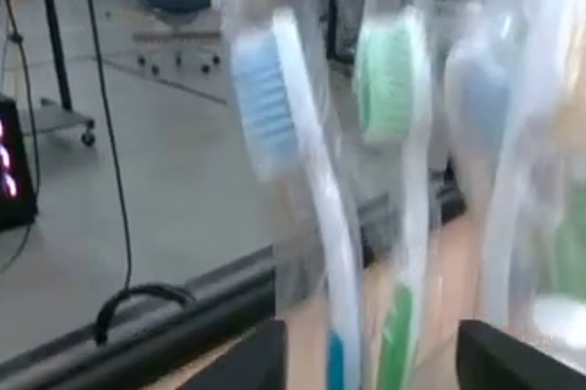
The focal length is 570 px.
- Please report the distance between the fingertips and the wrapped blue toothbrush at <339, 359>. Give it in centimetres.
- Distance is 0.9 centimeters.
